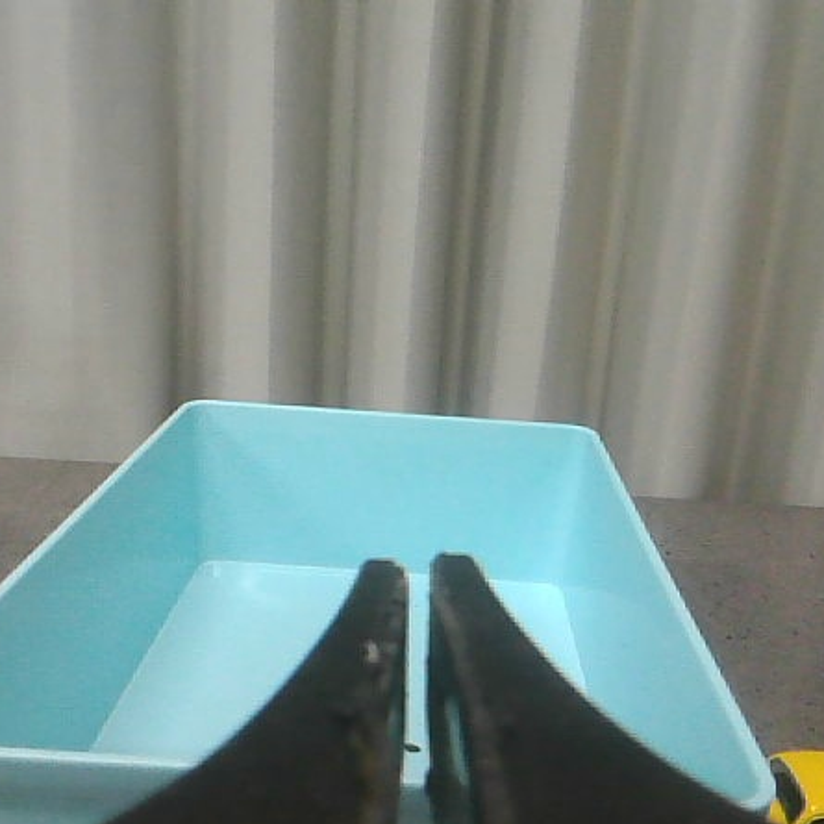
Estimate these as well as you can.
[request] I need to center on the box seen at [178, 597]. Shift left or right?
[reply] Left.
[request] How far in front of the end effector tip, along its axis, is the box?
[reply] ~33.9 cm.
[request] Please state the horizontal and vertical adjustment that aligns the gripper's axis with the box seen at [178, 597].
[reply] Left: 12.5 cm, down: 20.2 cm.
